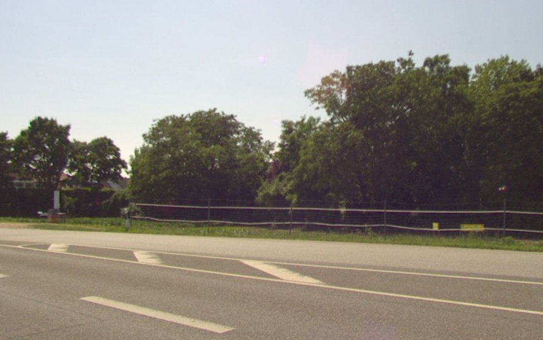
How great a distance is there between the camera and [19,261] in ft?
40.8

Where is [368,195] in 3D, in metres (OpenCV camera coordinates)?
(9.06, 2.27, 51.56)

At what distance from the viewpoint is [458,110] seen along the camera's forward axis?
5102cm

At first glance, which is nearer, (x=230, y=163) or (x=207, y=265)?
(x=207, y=265)

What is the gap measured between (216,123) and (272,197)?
16.4 metres

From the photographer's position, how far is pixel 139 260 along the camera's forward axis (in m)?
12.2

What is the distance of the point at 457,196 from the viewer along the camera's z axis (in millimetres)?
48418

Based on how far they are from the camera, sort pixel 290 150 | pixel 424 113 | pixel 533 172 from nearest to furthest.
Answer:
pixel 533 172 → pixel 424 113 → pixel 290 150

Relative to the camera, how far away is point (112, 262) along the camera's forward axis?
12018 millimetres

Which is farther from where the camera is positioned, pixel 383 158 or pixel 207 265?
pixel 383 158

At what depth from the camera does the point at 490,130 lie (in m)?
45.3

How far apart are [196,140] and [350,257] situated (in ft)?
207

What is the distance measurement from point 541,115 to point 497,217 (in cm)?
845

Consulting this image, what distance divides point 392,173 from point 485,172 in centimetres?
851

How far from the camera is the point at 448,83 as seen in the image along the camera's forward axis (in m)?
48.3

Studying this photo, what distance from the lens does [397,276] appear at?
9350mm

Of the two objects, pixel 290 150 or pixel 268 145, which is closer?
pixel 290 150

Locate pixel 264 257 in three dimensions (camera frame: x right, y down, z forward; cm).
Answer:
(-16, 195, 1272)

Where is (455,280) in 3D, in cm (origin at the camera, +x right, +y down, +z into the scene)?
(296, 172, 885)

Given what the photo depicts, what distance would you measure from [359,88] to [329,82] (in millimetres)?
3078

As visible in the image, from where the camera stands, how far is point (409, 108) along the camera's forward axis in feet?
163

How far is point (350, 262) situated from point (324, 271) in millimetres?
1564

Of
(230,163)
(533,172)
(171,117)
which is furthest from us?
(171,117)
